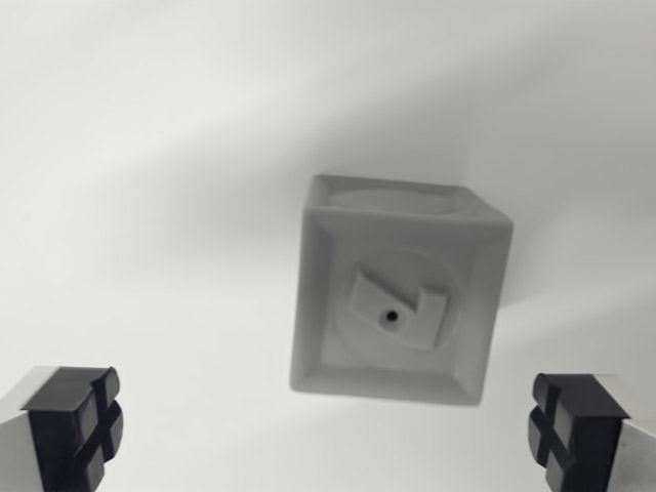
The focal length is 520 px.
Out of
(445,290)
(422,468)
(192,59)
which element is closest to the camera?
(445,290)

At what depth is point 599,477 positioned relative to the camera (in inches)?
3.51

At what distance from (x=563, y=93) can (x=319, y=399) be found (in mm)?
141

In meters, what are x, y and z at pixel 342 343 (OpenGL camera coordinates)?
(0.002, -0.026, -0.143)

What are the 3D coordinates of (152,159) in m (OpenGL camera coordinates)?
(-0.063, 0.030, -0.178)

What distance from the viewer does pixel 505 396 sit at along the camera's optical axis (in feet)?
0.667

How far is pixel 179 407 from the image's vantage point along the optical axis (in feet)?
0.677

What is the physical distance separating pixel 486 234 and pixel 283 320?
0.301 feet

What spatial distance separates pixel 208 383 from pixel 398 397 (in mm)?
89

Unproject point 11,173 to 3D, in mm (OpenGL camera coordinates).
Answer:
(-111, 26, -180)

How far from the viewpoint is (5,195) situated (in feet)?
0.598

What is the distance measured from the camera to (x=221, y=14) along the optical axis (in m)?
0.164

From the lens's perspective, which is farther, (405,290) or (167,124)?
(167,124)

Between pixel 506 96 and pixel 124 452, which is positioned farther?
pixel 124 452

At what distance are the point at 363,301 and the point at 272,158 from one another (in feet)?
0.216

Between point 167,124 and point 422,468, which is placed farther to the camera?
point 422,468

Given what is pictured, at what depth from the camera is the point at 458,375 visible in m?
0.144

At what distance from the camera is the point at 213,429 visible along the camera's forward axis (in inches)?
8.24

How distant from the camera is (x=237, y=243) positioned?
0.186 meters

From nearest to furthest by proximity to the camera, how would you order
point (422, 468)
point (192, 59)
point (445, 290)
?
point (445, 290), point (192, 59), point (422, 468)

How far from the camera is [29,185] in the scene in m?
0.181

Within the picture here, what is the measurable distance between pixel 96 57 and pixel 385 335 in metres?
0.127

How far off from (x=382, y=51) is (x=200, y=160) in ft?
0.231
